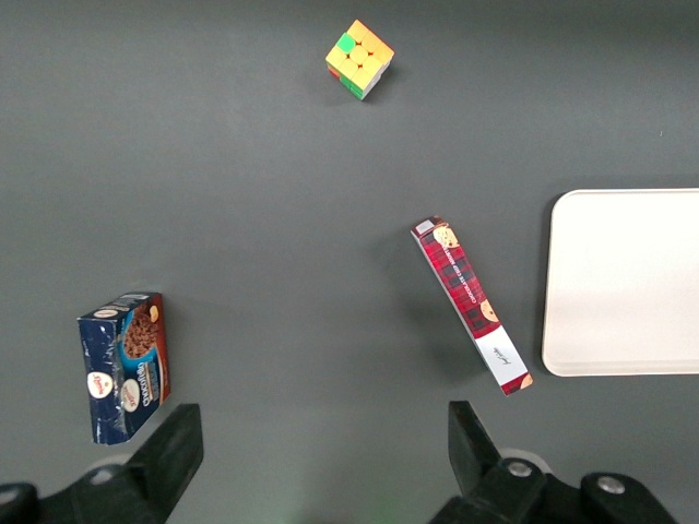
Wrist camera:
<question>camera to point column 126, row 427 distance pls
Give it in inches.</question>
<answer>19.8</answer>
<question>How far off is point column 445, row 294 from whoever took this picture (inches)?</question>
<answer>23.5</answer>
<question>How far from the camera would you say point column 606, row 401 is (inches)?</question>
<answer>24.8</answer>
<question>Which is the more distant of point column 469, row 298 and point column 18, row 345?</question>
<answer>point column 18, row 345</answer>
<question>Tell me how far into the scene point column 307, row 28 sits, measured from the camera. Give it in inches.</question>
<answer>21.0</answer>
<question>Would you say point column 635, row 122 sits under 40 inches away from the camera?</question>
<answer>yes</answer>
